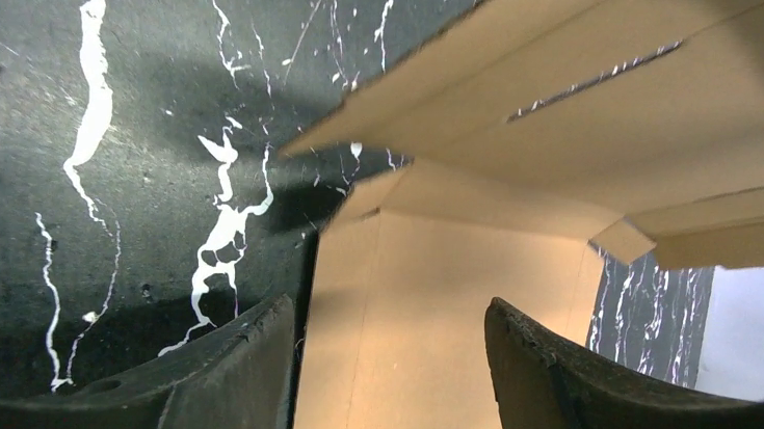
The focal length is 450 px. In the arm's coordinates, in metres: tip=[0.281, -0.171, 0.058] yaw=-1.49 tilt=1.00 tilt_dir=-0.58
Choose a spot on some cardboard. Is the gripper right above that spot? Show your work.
Cardboard: pixel (581, 144)
Going straight down, the gripper lands at: (315, 286)
Gap right in the image ≈ 0.064 m
Gap up in the image ≈ 0.054 m
Image right, in the arm's axes = (cos(yaw), sin(yaw)) = (cos(-1.49), sin(-1.49)) = (0.081, -0.997)
Image up, in the arm's axes = (-sin(yaw), cos(yaw)) = (0.997, 0.081)
Move = gap right × image right + gap up × image up = 0.064 × (0.081, -0.997) + 0.054 × (0.997, 0.081) = (0.059, -0.059) m
Goal = tip + move = (0.281, -0.171) + (0.059, -0.059) = (0.340, -0.230) m
Distance to move = √(0.059² + (-0.059)²) = 0.083 m
Lined up (within 0.02 m)? 0.083 ≥ 0.02, so no
